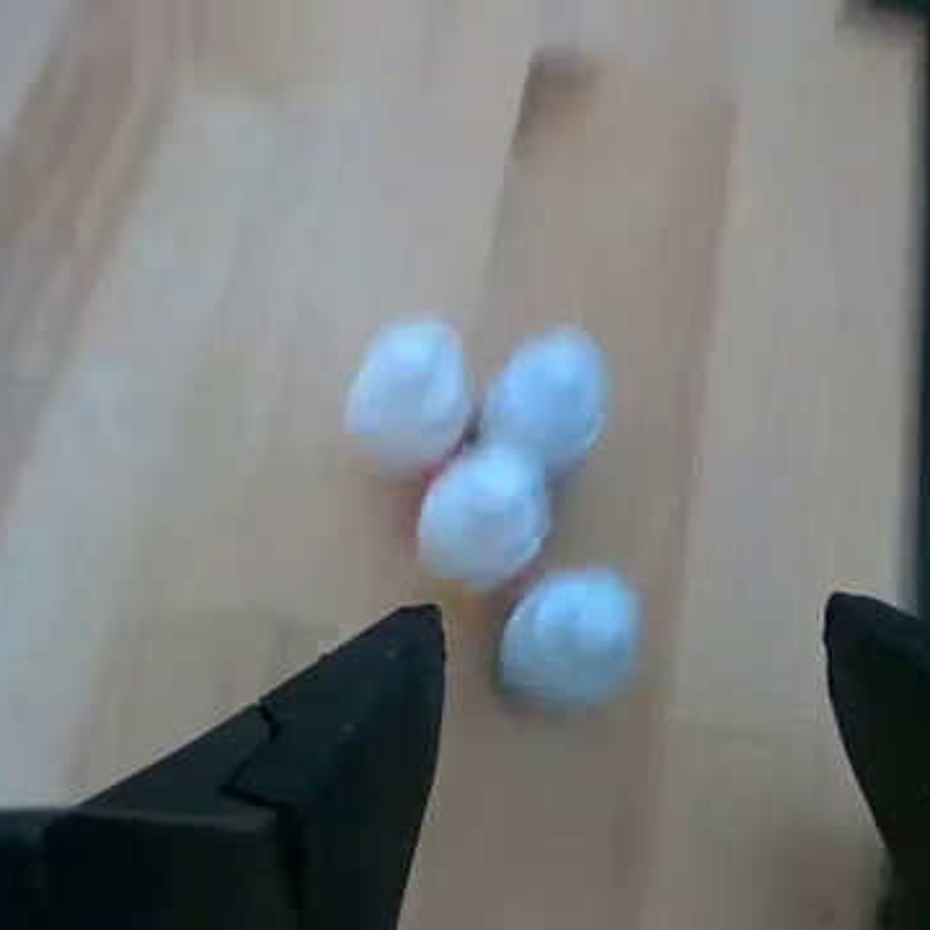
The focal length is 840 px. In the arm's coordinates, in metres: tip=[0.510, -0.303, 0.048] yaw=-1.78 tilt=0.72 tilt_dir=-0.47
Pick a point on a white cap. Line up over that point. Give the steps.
White cap: at (572, 641)
Spot straight below the gripper: (629, 619)
Error right in the image ~ -0.009 m
Error up in the image ~ -0.004 m
Image right, in the arm's axes = (cos(yaw), sin(yaw)) = (cos(-1.78), sin(-1.78)) = (-0.208, -0.978)
Image up, in the arm's axes = (-sin(yaw), cos(yaw)) = (0.978, -0.208)
Move = error right * image right + error up * image up = -0.009 * (-0.208, -0.978) + (-0.004) * (0.978, -0.208) = (-0.002, 0.010) m
Goal = tip + move = (0.510, -0.303) + (-0.002, 0.010) = (0.508, -0.293) m
Length of the move = sqrt((-0.002)**2 + 0.010**2) = 0.010 m
Already lined up (within 0.02 m)? 0.010 < 0.02, so yes
